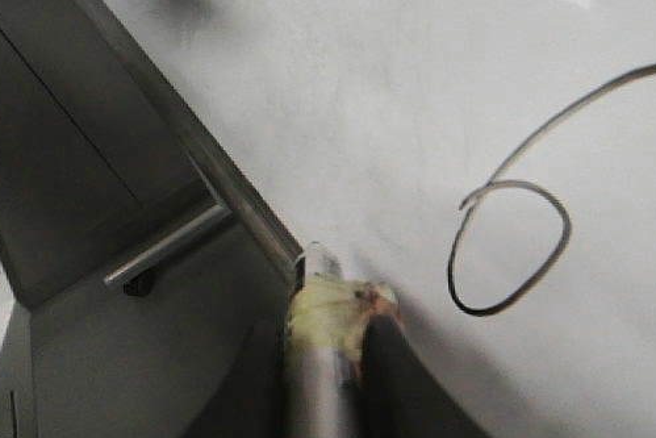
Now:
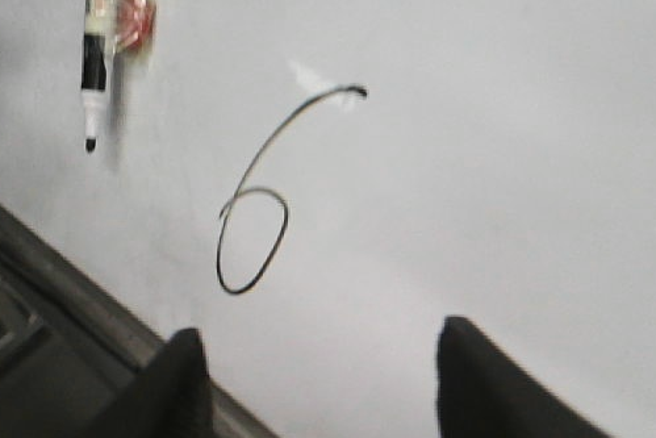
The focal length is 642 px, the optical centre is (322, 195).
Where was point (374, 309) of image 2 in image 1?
out of view
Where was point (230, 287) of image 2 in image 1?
[464, 302]
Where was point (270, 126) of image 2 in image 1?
[558, 97]
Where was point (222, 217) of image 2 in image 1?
[465, 208]
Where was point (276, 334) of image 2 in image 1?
[521, 384]
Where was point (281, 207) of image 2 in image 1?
[559, 216]
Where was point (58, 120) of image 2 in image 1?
[271, 38]
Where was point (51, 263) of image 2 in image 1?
[252, 206]
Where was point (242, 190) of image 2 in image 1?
[499, 179]
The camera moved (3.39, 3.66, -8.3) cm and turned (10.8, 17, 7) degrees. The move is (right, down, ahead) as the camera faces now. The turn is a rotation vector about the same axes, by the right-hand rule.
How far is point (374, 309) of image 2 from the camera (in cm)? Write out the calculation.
Same point in image 1: out of view, so can't triangulate
Depth by eye ≈ 27.2 cm
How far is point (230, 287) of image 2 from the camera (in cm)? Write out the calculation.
Same point in image 1: (464, 302)
Lens distortion: small
With the camera's turn undone = (464, 302) rotated by (-10.8, -17, -7) degrees = (293, 421)
Shift in y = 421 - 287 = 134 px
Pixels from centre = 421 - 195 = 226 px
Depth = (focal length * move down - pixels from centre * move ahead) / shift = (642 * 3.66 - 226 * (-8.3)) / 134 = (2349.72 - (-1875.8)) / 134 = 4225.52 / 134 = 31.5 cm
